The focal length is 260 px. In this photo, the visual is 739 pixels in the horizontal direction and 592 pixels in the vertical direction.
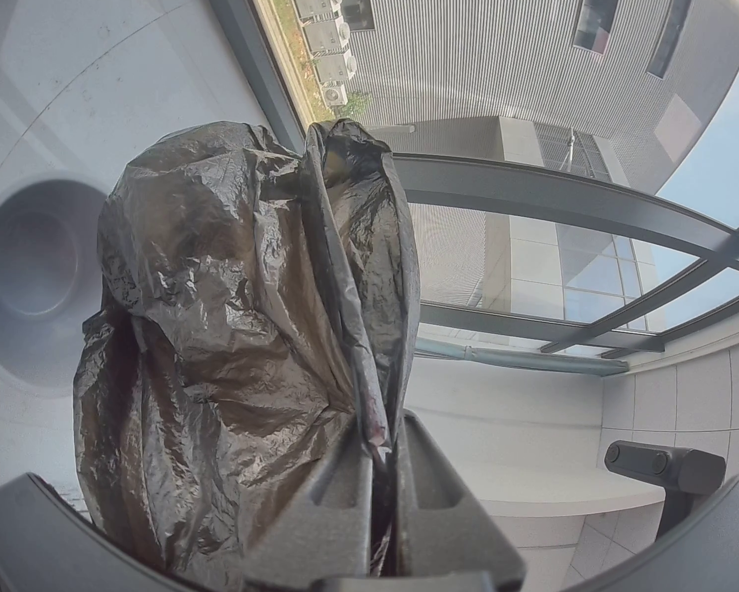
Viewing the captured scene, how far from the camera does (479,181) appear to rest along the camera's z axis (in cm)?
68.4

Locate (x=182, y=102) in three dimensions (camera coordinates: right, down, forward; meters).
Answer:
(-0.421, -0.420, 0.401)

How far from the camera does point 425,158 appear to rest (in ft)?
2.536

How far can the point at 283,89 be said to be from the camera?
62.9cm

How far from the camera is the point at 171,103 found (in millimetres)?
378

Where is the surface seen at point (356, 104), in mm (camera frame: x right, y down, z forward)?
(-42, -556, 638)

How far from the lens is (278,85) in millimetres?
602

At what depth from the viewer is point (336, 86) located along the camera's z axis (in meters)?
0.587

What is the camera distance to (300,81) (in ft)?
1.956

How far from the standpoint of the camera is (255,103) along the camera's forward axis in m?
0.607

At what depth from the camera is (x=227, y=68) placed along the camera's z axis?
466 millimetres

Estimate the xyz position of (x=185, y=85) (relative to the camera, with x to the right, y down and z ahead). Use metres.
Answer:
(-0.417, -0.459, 0.388)
